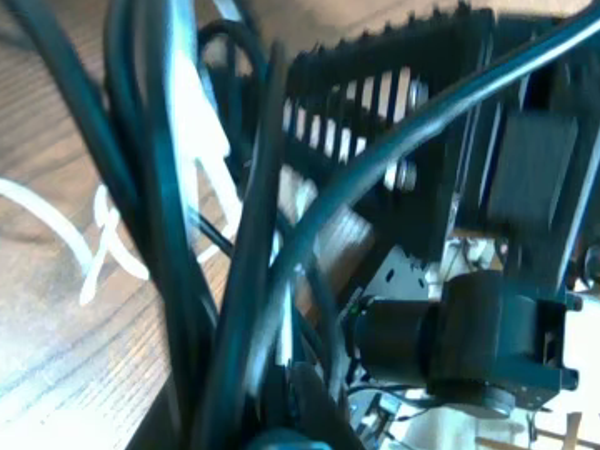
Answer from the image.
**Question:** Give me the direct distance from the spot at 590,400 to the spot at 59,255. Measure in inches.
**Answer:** About 11.9 inches.

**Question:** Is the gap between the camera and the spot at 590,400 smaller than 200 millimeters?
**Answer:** No.

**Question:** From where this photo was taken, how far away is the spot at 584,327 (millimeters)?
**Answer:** About 327 millimeters.

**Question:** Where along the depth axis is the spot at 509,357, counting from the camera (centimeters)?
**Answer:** About 32.6 centimeters.

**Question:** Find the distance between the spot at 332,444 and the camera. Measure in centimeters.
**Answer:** About 6.8 centimeters.

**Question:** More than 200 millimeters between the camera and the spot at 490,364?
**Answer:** Yes.

